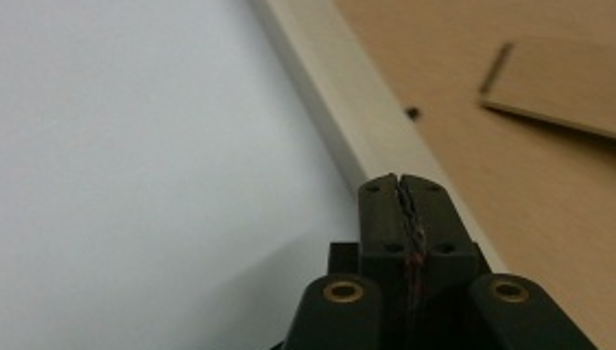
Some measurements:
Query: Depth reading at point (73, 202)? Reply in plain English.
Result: Looking through the camera, point (73, 202) is about 15 cm away.
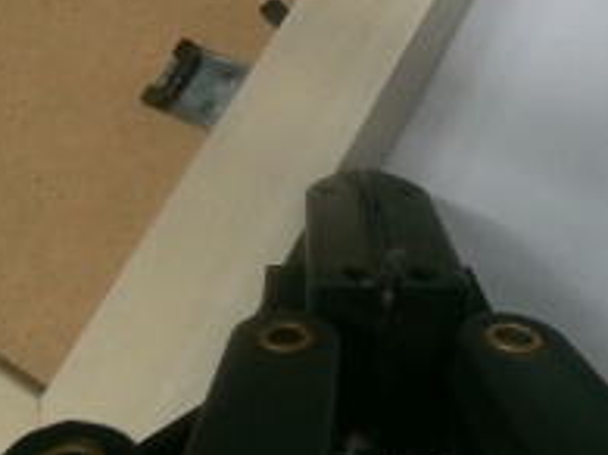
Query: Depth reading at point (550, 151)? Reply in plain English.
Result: Looking through the camera, point (550, 151) is about 12 cm away.
